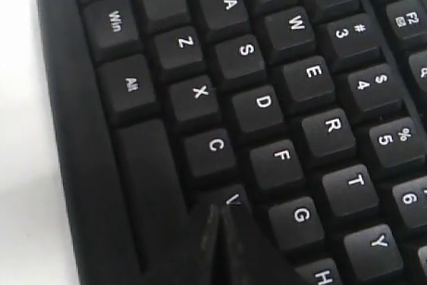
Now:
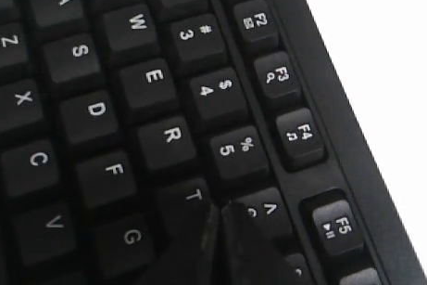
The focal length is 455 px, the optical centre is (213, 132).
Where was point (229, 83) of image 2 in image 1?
[384, 77]
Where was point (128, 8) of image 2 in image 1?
[286, 11]
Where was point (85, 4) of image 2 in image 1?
[248, 8]
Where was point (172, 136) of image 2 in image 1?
[333, 126]
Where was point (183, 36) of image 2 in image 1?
[339, 35]
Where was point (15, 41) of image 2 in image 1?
[190, 42]
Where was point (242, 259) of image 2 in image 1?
on the gripper
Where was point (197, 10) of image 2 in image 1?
[350, 11]
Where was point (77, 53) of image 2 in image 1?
[244, 52]
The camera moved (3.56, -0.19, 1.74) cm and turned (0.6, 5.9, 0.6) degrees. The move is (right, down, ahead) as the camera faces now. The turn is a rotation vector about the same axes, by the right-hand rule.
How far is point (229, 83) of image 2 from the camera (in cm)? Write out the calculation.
Same point in image 1: (384, 77)
Lens distortion: small
Without the rotation = (384, 77) rotated by (-0.6, -5.9, -0.6) degrees = (332, 82)
Shift in x = 332 − 229 = 103 px
Pixels from centre = 332 − 213 = 119 px
Depth = (focal length × move right − pixels from centre × move ahead) ÷ shift = (455 × 3.56 − 119 × 1.74) ÷ 103 = (1619.8 − 207.06) ÷ 103 = 1412.74 ÷ 103 = 13.7 cm
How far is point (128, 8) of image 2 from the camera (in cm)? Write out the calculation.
Same point in image 1: (286, 11)
Lens distortion: small
Without the rotation = (286, 11) rotated by (-0.6, -5.9, -0.6) degrees = (237, 17)
Shift in x = 237 − 128 = 109 px
Pixels from centre = 237 − 213 = 24 px
Depth = (focal length × move right − pixels from centre × move ahead) ÷ shift = (455 × 3.56 − 24 × 1.74) ÷ 109 = (1619.8 − 41.76) ÷ 109 = 1578.04 ÷ 109 = 14.5 cm
